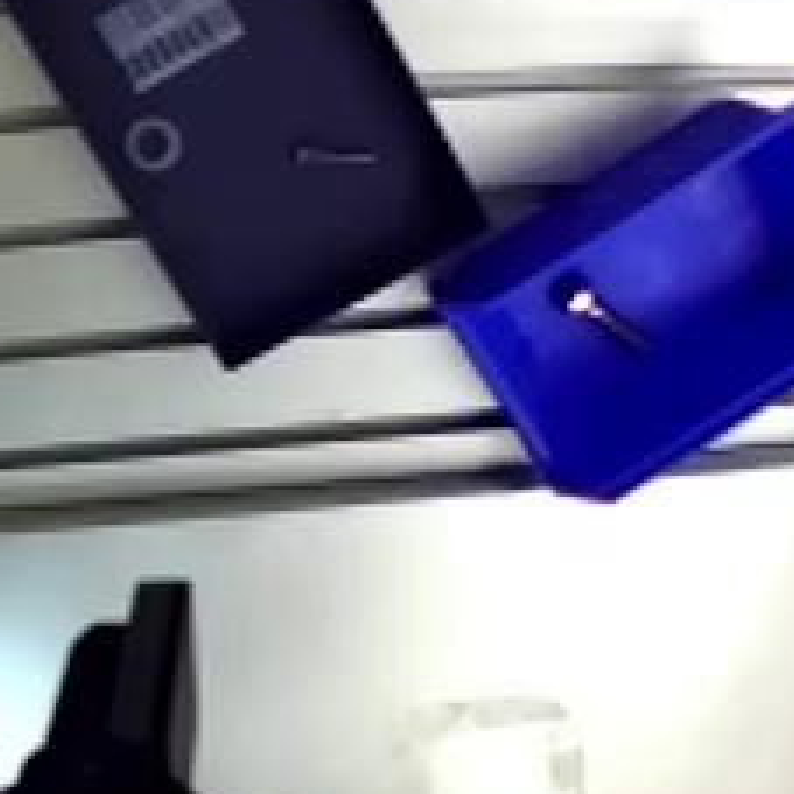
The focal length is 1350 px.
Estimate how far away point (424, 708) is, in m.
0.64
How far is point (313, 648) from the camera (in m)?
0.62
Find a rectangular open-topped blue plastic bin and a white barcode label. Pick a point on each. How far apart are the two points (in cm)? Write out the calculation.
Rectangular open-topped blue plastic bin: at (683, 288), depth ≈ 58.1 cm
White barcode label: at (169, 29), depth ≈ 52.6 cm
Difference in the image plane ≈ 24.6 cm
Depth difference = 58.1 − 52.6 = 5.5 cm
Distance = √(difference in the image plane² + depth difference²) = √(24.6² + 5.5²) = 25.2 cm
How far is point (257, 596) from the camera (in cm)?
61.2
